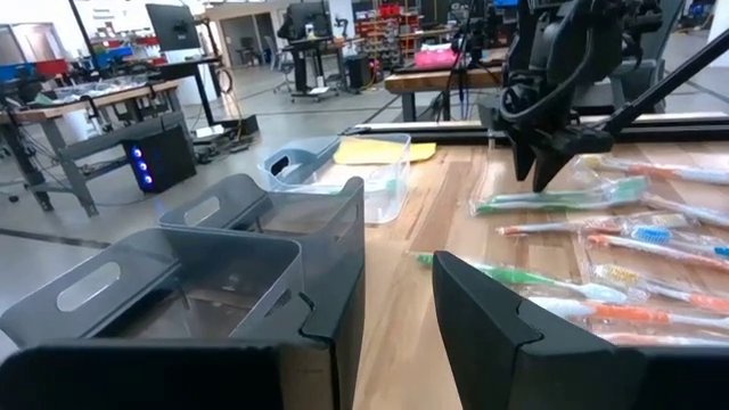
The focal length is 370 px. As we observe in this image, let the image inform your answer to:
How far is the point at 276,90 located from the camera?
642.5 centimetres

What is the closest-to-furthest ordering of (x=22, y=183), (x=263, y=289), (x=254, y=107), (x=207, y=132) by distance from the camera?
(x=263, y=289) < (x=22, y=183) < (x=207, y=132) < (x=254, y=107)

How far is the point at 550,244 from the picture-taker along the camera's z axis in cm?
40.6

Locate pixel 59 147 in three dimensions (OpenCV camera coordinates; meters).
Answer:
(-2.485, -0.493, 2.944)

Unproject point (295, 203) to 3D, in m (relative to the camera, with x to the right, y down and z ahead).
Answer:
(-0.101, -0.007, 0.523)

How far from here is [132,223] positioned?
2.917 metres

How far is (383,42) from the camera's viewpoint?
5602 mm

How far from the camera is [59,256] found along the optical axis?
99.86 inches

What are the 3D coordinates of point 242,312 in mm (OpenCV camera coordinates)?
(-125, 104, 369)

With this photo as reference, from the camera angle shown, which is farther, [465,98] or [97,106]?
[97,106]

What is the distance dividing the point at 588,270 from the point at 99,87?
4.163 meters

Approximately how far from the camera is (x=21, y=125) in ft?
9.571

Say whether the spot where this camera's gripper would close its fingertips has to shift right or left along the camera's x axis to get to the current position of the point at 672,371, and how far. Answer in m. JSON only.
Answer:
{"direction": "right", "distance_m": 0.019}

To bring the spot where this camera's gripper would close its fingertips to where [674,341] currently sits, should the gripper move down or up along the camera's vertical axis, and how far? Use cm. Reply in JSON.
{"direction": "down", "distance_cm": 8.1}

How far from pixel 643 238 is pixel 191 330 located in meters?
0.472

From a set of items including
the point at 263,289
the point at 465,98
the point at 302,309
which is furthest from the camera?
the point at 465,98

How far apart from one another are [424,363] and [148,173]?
3788 millimetres

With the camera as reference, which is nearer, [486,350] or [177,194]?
[486,350]

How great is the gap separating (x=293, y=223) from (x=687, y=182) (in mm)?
547

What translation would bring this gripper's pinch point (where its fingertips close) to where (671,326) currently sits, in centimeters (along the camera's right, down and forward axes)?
(22.9, 7.3, 17.6)

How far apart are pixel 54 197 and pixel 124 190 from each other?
77.0cm

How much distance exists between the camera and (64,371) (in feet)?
0.115

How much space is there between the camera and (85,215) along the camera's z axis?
3178 mm

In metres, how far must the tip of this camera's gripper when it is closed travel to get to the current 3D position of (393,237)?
0.357

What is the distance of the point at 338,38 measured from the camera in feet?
19.155

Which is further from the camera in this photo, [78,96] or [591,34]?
[78,96]

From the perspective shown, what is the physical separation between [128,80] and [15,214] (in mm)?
1637
